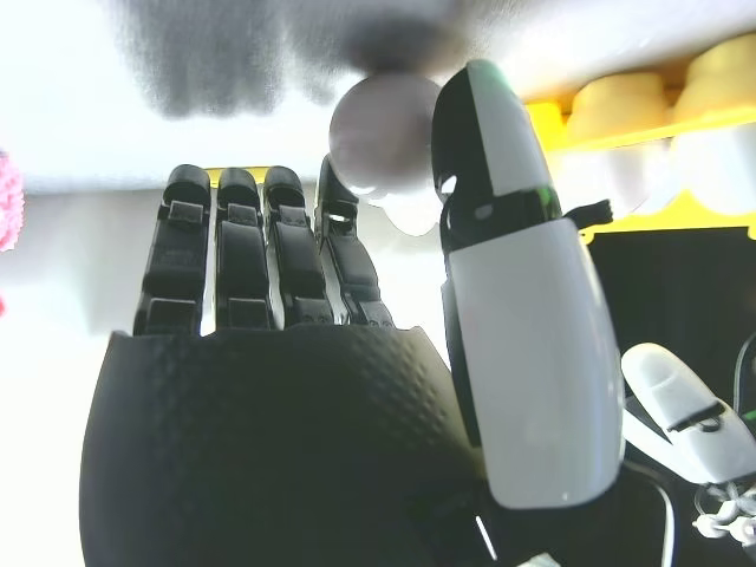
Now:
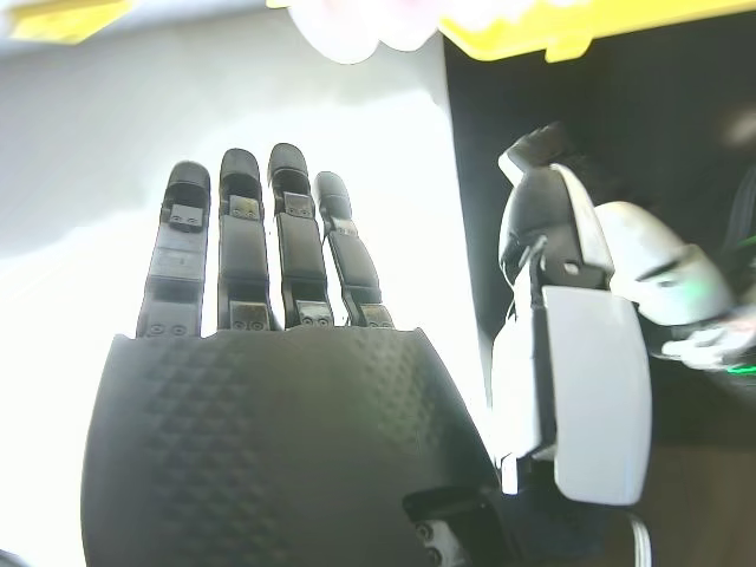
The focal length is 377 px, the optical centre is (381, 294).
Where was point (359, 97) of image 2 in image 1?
[415, 245]
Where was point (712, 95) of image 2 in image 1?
[733, 272]
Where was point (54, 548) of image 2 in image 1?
out of view
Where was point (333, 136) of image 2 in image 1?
[389, 273]
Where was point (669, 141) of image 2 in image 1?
[694, 308]
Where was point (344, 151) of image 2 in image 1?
[396, 286]
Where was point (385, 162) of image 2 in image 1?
[430, 298]
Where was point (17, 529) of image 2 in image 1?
out of view
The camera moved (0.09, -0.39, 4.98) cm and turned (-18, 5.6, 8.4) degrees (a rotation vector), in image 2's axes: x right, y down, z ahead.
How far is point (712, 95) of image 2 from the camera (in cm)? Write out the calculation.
Match in image 1: (733, 272)
Lens distortion: too large to triangulate
Depth ≈ 45.4 cm
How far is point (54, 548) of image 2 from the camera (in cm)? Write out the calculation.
Match in image 1: out of view, so can't triangulate
Depth ≈ 29.8 cm
